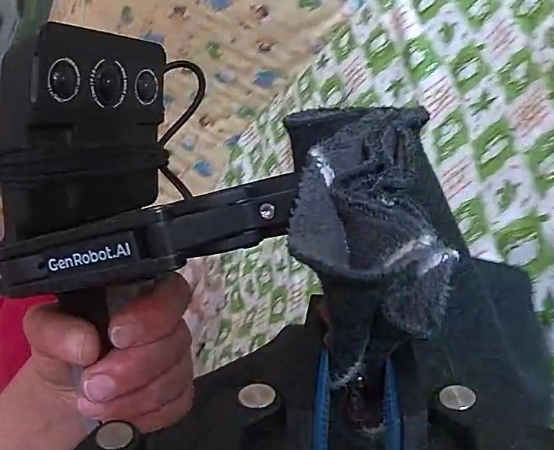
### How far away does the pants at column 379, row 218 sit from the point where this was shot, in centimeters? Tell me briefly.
From the lens, the pants at column 379, row 218 is about 10.1 cm away.

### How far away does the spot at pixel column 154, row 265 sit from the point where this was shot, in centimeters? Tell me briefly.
From the lens, the spot at pixel column 154, row 265 is about 13.8 cm away.

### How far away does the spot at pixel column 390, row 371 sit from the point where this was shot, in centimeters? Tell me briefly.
From the lens, the spot at pixel column 390, row 371 is about 9.3 cm away.

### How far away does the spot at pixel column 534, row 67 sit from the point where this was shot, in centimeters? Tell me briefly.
From the lens, the spot at pixel column 534, row 67 is about 30.1 cm away.

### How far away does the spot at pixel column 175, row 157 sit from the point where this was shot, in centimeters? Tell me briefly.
From the lens, the spot at pixel column 175, row 157 is about 76.7 cm away.

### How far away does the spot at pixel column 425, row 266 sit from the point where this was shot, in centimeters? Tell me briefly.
From the lens, the spot at pixel column 425, row 266 is about 9.3 cm away.

